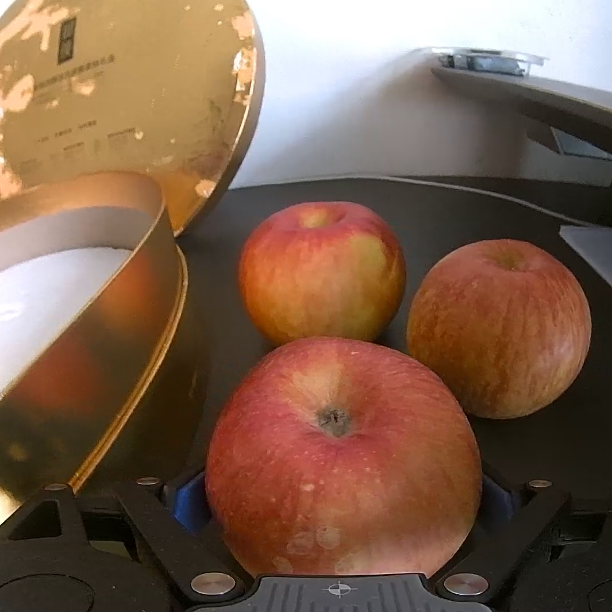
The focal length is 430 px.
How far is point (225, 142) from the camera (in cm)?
29.4
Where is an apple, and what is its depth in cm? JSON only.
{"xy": [342, 455], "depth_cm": 8.5}
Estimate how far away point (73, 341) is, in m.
0.108
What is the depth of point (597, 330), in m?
0.231
